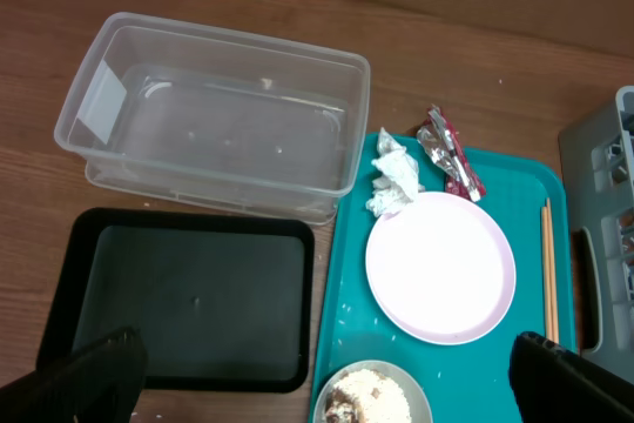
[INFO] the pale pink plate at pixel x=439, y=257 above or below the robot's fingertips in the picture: above
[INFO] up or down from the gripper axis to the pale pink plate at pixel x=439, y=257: down
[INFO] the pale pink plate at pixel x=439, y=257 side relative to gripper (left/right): right
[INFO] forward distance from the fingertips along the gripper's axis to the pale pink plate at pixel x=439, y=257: 336 millimetres
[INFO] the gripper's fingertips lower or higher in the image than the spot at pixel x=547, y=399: higher
